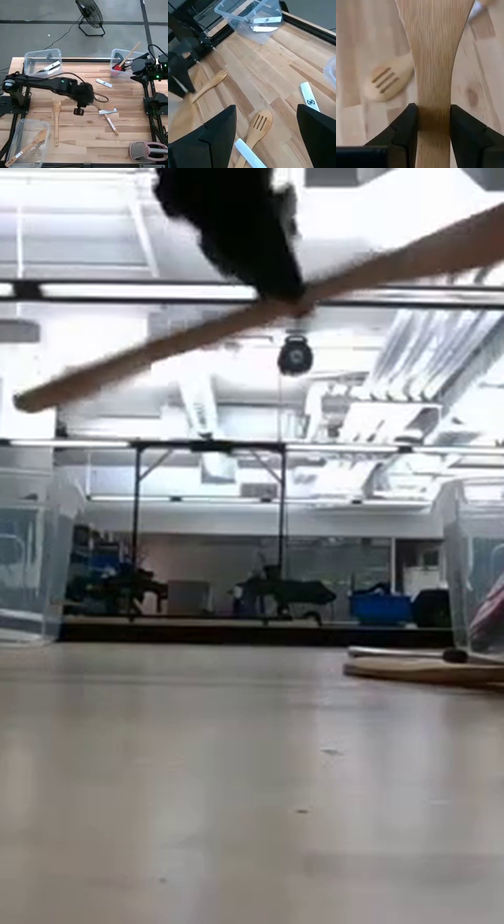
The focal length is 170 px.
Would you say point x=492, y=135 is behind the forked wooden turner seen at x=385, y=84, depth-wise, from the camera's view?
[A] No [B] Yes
[A] No
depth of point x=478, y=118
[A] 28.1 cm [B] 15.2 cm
[A] 28.1 cm
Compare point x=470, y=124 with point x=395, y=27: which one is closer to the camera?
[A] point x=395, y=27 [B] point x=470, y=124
[B] point x=470, y=124
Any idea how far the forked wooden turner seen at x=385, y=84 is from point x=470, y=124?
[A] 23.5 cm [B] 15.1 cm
[A] 23.5 cm
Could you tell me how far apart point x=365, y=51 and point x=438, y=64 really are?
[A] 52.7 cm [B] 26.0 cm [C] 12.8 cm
[B] 26.0 cm
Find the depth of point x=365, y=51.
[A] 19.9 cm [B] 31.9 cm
[B] 31.9 cm
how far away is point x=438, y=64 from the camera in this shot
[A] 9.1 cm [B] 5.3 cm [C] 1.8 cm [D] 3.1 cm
[A] 9.1 cm
